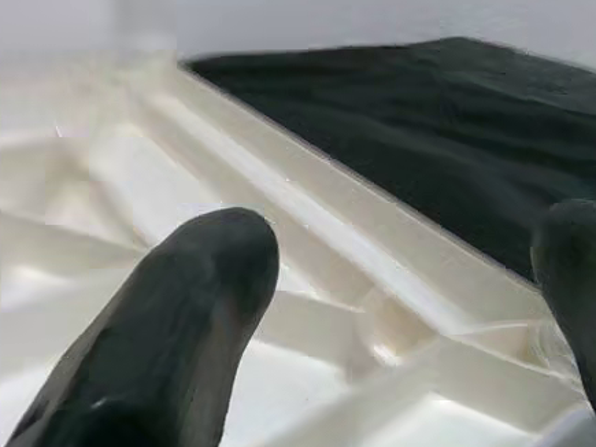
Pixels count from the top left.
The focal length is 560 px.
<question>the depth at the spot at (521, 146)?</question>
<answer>Roughly 17.3 in from the viewpoint.</answer>
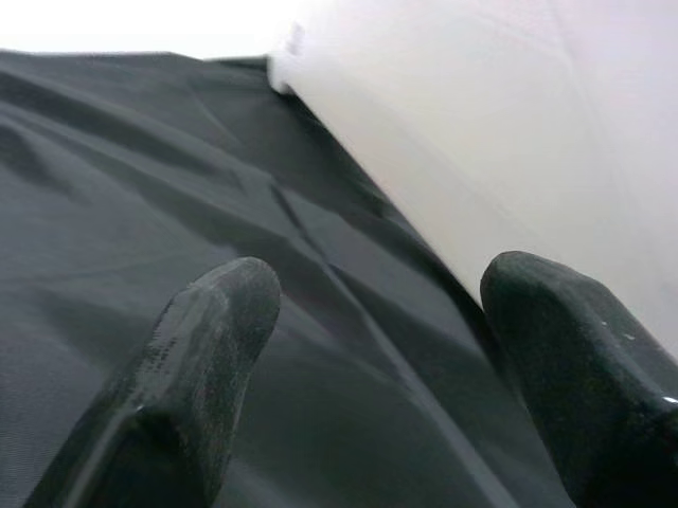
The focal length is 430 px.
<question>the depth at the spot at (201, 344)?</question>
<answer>Roughly 2.5 in from the viewpoint.</answer>
